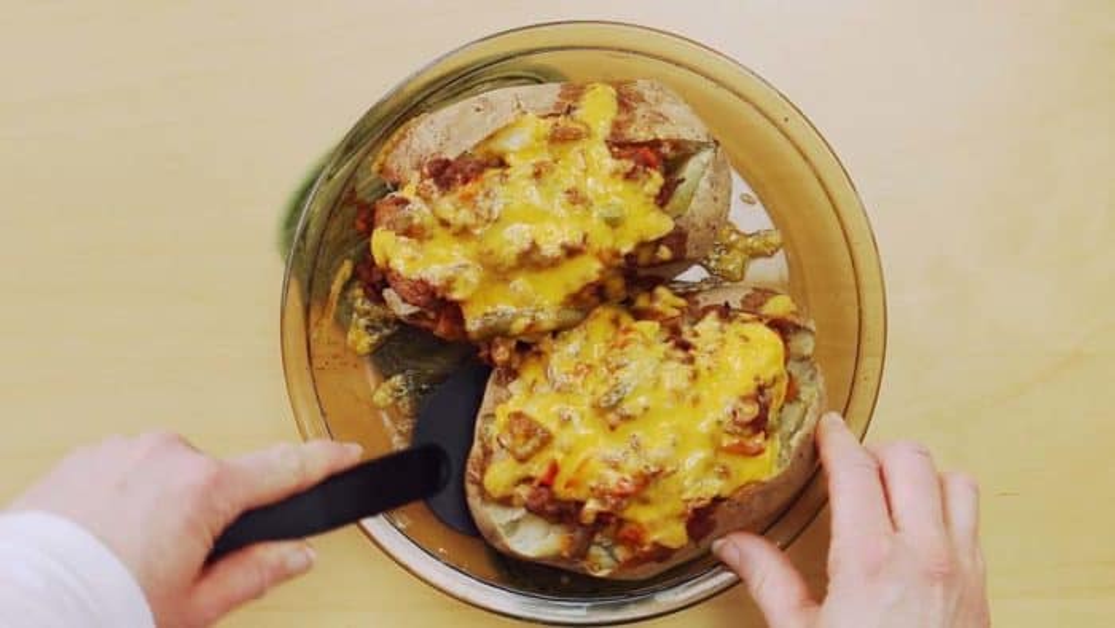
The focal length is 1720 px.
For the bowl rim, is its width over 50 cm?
nope
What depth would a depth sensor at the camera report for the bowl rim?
Somewhere near 69.6 cm.
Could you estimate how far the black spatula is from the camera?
It's about 62.2 cm away.
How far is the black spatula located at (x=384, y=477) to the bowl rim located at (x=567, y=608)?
roughly 11.6 cm
